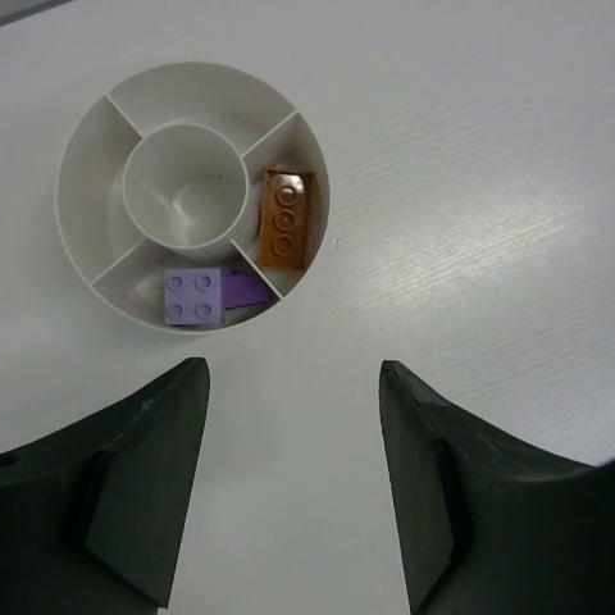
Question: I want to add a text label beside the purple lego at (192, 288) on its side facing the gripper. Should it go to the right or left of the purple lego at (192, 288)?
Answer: Right.

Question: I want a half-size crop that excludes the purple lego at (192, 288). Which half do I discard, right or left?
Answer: Left.

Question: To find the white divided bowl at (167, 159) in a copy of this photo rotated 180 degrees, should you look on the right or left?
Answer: Right.

